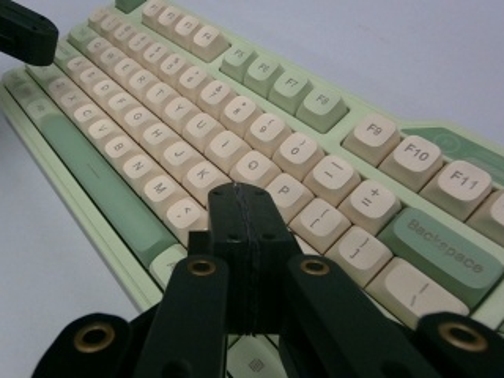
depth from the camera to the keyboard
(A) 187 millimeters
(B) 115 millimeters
A
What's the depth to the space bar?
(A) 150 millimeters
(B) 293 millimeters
A
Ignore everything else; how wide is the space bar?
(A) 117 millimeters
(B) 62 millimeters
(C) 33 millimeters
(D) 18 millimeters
D
